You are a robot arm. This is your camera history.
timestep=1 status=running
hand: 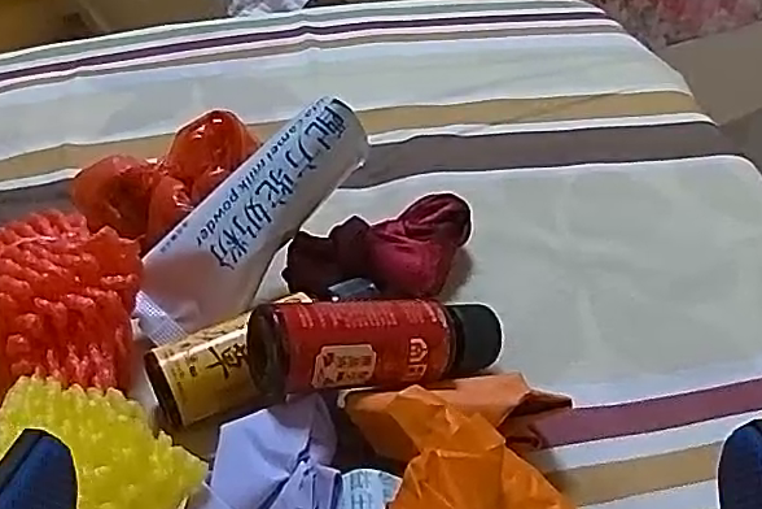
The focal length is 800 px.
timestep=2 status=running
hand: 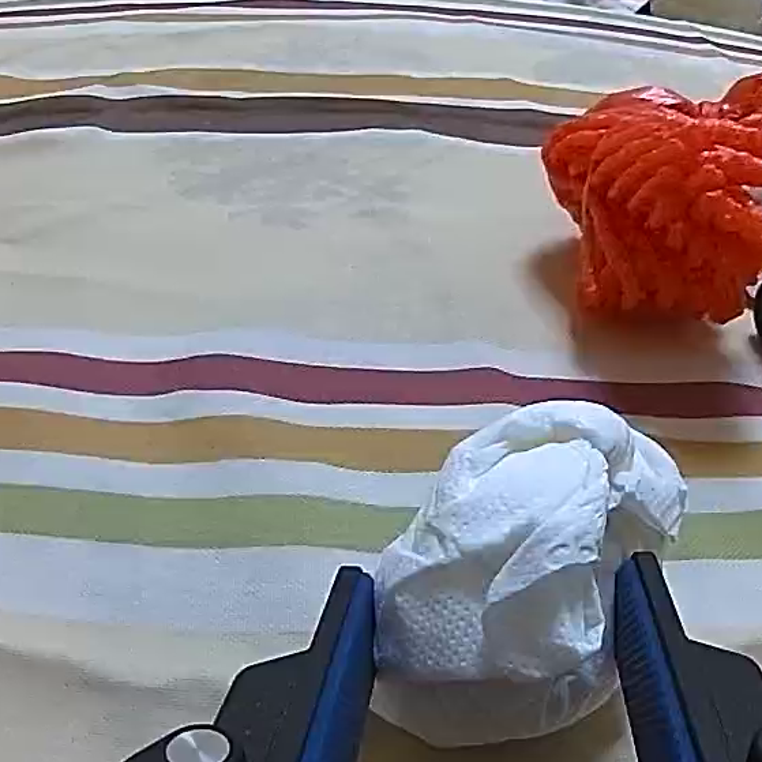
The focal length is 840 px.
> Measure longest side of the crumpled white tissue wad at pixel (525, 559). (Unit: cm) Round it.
around 5 centimeters
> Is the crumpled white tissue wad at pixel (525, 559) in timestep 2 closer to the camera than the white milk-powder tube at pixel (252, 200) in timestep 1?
yes
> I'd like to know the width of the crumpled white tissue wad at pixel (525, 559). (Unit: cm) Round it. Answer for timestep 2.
around 3 centimeters
